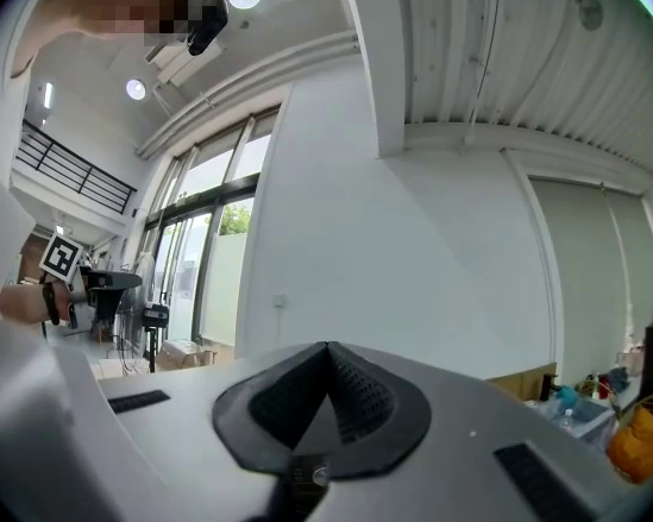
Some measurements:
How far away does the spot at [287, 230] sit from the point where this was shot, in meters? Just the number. 1.4
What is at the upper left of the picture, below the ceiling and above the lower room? It is a black metal railing along an upper level.
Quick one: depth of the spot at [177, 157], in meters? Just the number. 3.6
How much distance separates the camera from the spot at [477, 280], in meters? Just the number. 0.9
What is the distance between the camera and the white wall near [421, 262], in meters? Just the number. 1.1
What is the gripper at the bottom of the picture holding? The gripper does not appear to be holding anything.
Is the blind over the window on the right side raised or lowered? The blind is lowered.
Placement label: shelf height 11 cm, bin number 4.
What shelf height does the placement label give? 11 cm
